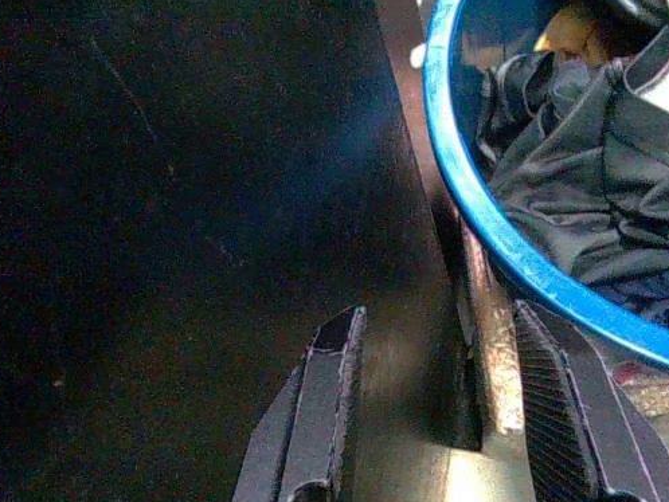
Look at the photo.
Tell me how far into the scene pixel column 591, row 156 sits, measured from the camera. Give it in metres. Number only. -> 0.287
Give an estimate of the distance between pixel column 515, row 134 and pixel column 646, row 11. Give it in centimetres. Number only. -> 10.0
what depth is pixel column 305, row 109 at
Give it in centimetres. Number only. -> 18.4
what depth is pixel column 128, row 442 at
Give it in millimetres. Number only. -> 111
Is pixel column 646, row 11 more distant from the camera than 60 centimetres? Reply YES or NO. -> NO
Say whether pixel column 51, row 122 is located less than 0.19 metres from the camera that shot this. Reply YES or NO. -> YES
